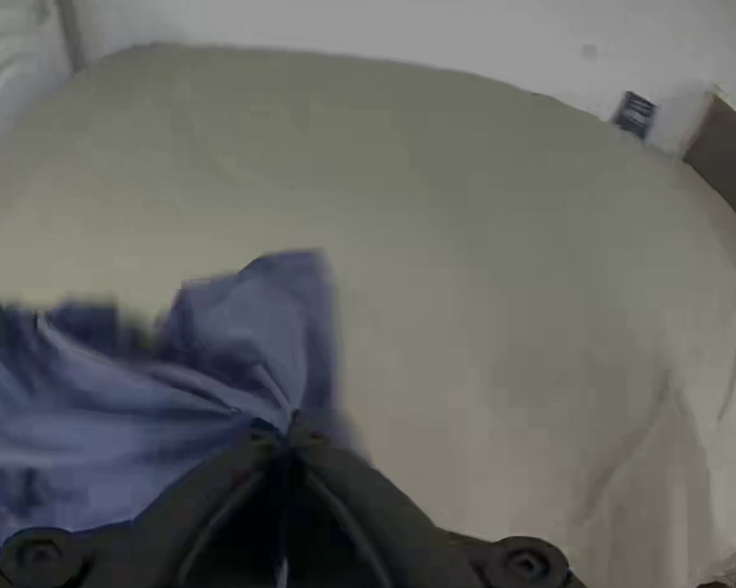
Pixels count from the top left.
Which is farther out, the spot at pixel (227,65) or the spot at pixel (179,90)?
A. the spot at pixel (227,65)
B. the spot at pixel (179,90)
A
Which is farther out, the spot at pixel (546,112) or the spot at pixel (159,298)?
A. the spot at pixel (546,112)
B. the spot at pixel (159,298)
A
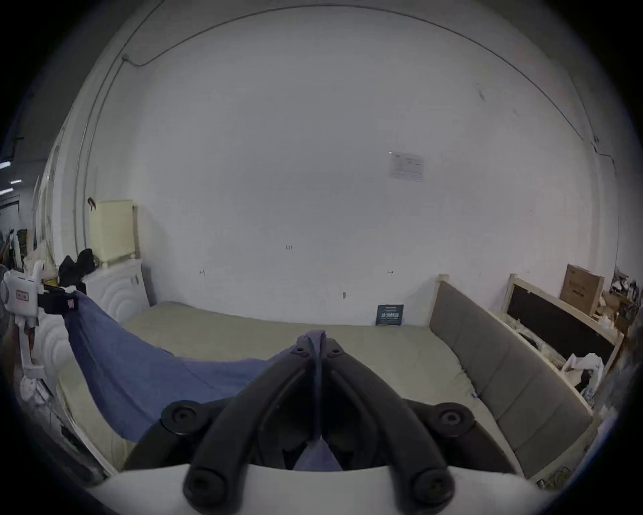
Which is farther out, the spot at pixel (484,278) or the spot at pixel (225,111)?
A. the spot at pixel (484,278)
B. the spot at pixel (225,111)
A
